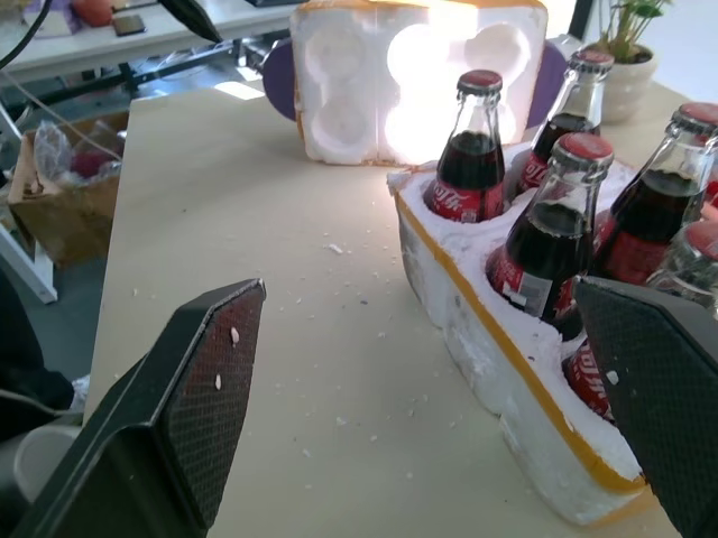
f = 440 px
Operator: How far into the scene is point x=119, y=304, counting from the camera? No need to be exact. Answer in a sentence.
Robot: From the lens, point x=119, y=304 is about 41 cm away.
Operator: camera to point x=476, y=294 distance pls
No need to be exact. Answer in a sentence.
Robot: Point x=476, y=294 lies at roughly 26 cm from the camera.
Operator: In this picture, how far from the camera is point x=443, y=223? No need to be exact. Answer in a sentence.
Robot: From the viewpoint of this photo, point x=443, y=223 is 31 cm away.
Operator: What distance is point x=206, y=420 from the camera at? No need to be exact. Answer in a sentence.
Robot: Point x=206, y=420 has a depth from the camera of 7 cm.
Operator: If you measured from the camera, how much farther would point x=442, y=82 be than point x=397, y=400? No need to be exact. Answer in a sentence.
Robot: Relative to point x=397, y=400, point x=442, y=82 is further back by 15 cm.
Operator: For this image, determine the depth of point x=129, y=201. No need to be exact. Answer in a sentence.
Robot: Seen from the camera, point x=129, y=201 lies at a depth of 54 cm.
